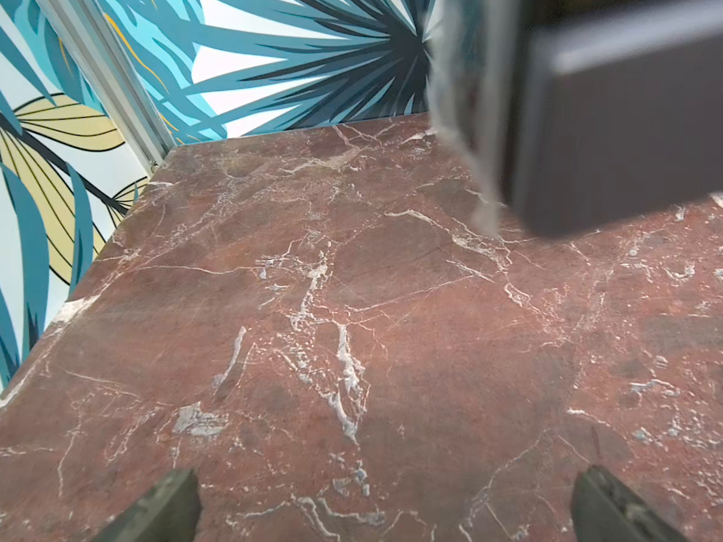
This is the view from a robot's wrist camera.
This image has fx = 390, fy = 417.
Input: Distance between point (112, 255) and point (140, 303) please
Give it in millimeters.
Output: 72 millimeters.
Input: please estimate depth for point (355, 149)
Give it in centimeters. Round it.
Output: 37 centimeters.
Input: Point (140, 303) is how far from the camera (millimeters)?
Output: 291 millimeters.
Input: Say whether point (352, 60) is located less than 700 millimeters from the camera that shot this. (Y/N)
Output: Y.
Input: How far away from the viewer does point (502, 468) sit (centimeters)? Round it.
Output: 17 centimeters.
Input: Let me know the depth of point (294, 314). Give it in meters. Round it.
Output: 0.26 meters.
